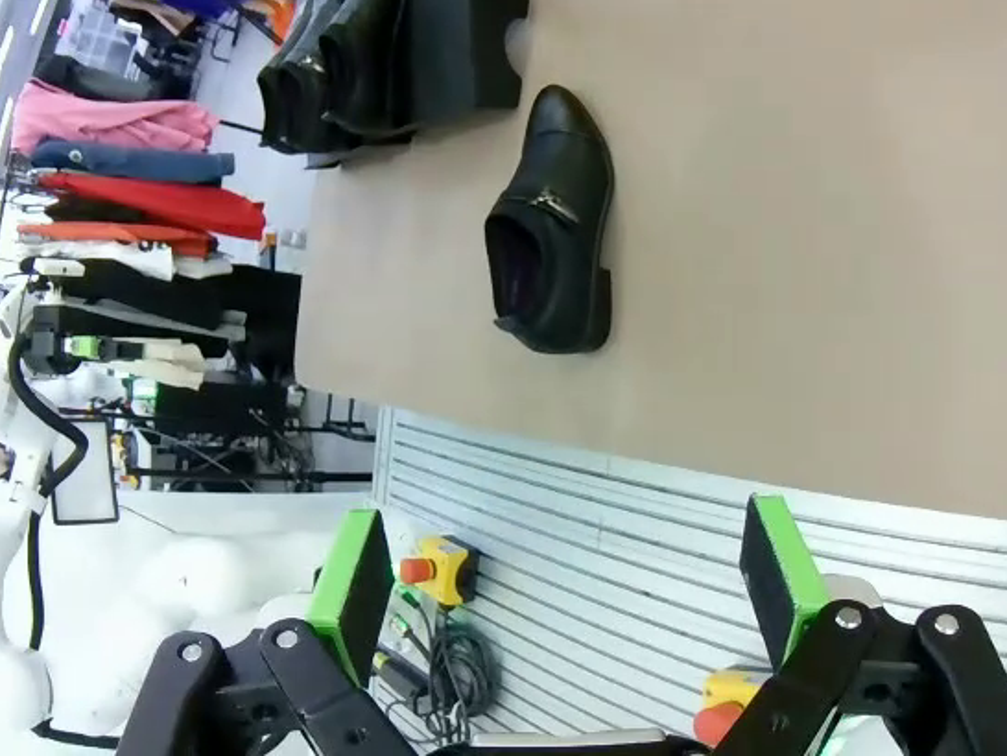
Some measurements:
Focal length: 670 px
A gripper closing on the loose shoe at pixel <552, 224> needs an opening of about 10.8 centimeters.
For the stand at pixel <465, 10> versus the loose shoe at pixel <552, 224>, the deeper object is the stand.
